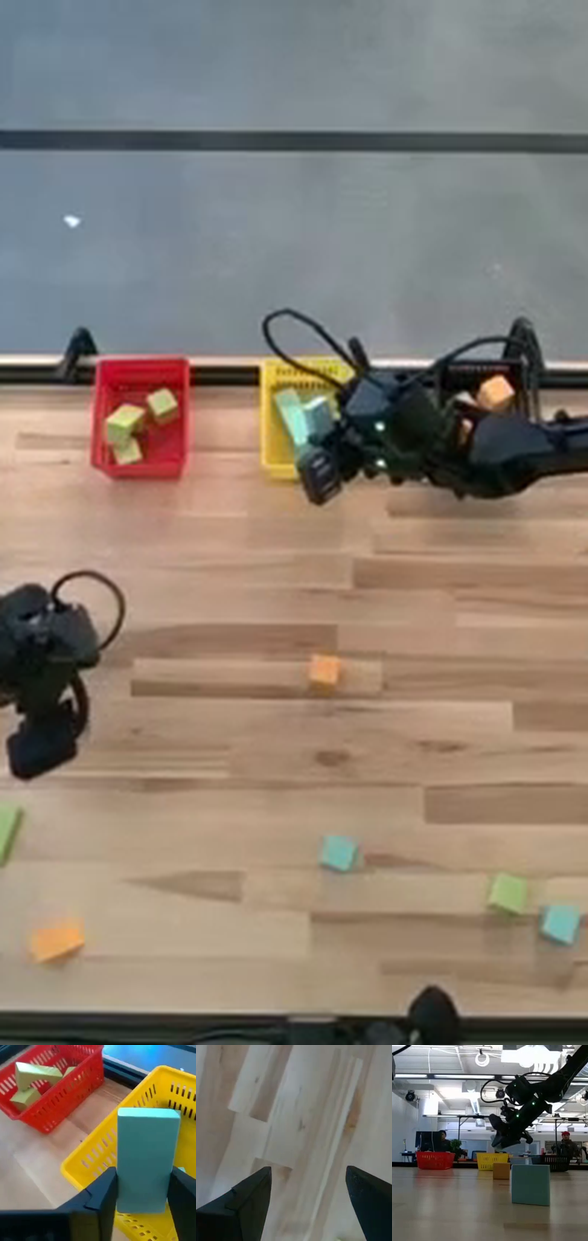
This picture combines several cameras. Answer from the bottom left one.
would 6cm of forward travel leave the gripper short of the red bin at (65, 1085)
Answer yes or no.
yes
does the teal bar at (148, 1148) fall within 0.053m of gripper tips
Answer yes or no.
yes
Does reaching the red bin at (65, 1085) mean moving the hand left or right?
left
